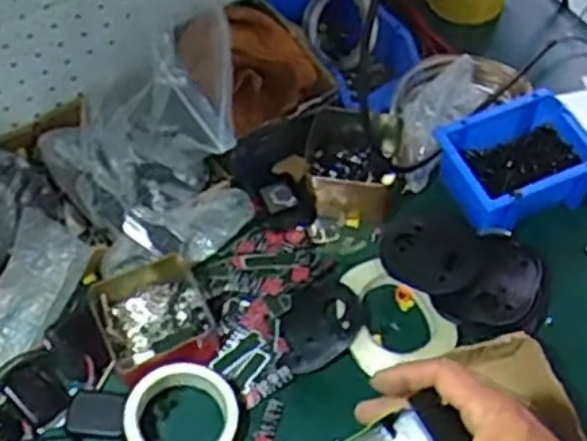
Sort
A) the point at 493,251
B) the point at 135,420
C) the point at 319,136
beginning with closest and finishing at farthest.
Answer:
the point at 135,420 < the point at 493,251 < the point at 319,136

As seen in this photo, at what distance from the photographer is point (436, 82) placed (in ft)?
3.008

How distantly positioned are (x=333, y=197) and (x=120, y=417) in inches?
11.98

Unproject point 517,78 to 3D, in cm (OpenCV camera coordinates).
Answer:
(26.7, -16.9, 94.6)

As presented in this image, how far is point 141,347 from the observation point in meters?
0.793

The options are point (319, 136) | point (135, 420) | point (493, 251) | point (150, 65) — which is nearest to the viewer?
point (150, 65)

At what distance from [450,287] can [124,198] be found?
1.119 feet

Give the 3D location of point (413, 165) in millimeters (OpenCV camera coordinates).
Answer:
(130, -60, 866)

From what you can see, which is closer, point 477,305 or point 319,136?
point 477,305

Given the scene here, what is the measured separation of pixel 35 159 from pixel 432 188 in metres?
0.413

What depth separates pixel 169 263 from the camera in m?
0.782

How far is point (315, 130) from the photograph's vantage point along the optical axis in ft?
2.975

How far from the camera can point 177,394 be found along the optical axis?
0.762m

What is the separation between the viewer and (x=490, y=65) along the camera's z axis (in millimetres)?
947

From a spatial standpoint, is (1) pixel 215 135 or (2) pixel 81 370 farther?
(2) pixel 81 370

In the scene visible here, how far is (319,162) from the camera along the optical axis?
90.1 centimetres

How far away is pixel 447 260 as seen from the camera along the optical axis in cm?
79.4

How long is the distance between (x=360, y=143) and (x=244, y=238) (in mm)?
171

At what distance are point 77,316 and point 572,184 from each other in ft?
1.675

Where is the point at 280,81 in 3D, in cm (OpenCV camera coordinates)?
(-1.3, -14.4, 84.2)

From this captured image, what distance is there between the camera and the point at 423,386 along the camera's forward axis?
0.493m

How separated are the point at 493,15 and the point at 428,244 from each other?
0.368 m
